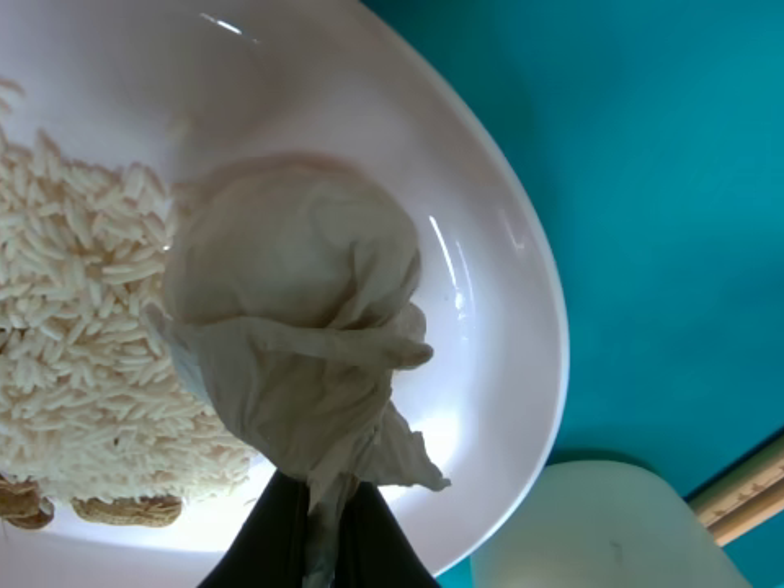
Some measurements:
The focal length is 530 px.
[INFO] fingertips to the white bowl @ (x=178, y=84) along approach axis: 1.9cm
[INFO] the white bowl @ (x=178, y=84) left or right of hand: left
